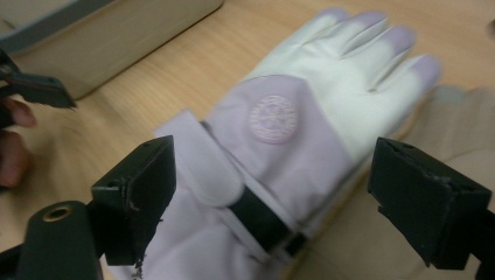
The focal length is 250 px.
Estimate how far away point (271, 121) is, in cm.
14.6
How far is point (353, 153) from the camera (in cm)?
13.9
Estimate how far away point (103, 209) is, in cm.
6.3
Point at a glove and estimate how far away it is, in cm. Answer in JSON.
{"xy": [266, 159], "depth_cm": 14.0}
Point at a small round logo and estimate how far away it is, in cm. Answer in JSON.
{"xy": [273, 113], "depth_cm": 14.8}
